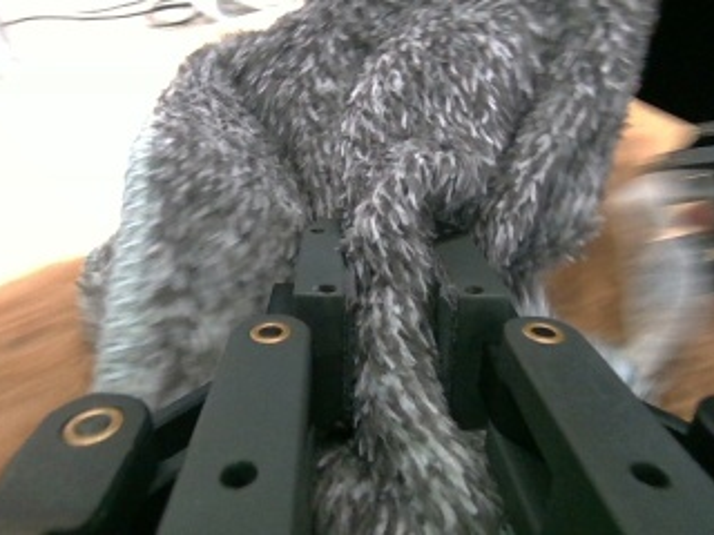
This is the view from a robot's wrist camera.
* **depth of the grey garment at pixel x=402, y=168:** 9.8 centimeters
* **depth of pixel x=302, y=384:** 6.5 centimeters
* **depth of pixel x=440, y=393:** 8.6 centimeters
